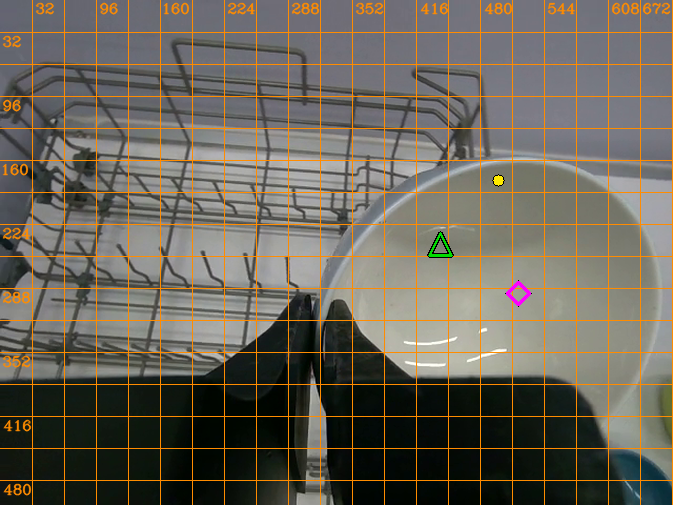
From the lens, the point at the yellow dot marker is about 5.4 in away.
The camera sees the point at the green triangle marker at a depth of 6.7 in.
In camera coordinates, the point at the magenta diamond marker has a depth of 6.9 in.
